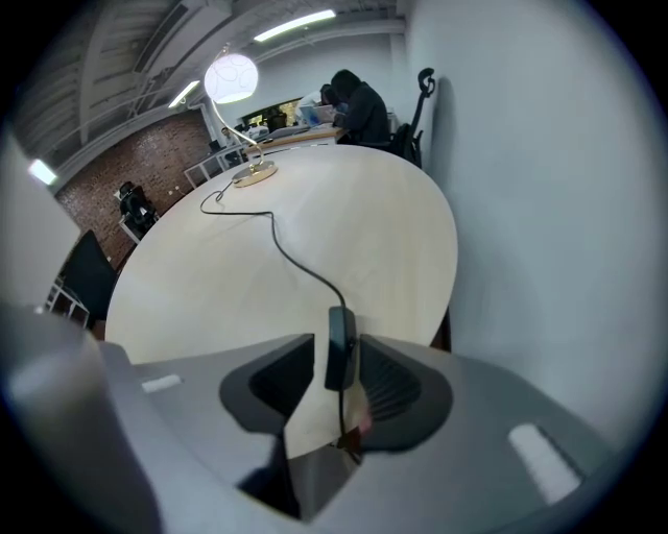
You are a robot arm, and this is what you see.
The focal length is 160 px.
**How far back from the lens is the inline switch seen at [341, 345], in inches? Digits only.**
4.2

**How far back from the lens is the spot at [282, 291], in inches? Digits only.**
6.6

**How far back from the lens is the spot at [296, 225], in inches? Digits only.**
9.5

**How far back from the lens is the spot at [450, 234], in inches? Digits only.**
7.5

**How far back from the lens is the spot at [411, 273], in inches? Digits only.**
6.4

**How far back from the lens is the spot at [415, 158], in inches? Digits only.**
40.1

